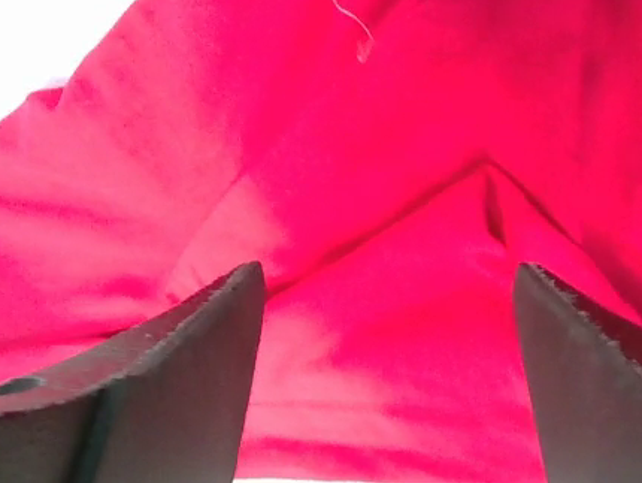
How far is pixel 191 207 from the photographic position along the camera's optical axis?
0.233 metres

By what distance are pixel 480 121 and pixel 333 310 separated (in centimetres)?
8.9

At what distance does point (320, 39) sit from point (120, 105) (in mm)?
83

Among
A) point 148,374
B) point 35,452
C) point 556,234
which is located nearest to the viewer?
point 35,452

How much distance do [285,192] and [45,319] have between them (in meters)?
0.186

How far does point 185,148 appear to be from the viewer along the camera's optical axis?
0.216m

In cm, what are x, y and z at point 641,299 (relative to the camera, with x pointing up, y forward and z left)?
(-1.8, 17.1, -9.9)

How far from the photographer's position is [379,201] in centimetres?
19.1

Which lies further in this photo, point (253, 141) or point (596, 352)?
point (253, 141)

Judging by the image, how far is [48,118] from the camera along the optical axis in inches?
9.08

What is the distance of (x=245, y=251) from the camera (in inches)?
8.85

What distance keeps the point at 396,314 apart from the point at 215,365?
0.334 feet

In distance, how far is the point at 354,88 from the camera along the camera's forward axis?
17.4cm

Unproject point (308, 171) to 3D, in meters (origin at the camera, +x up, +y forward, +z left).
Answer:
(0.024, 0.194, 0.005)

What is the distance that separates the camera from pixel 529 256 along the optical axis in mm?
174

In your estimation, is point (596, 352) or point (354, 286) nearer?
point (596, 352)

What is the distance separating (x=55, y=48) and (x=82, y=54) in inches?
0.54

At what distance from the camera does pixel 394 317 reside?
21.0 centimetres

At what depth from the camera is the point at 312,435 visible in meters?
0.267

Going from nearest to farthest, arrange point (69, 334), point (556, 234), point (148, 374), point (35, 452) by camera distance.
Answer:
1. point (35, 452)
2. point (148, 374)
3. point (556, 234)
4. point (69, 334)

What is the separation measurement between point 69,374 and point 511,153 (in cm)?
13.1

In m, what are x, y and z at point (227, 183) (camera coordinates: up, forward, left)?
(0.022, 0.218, 0.035)
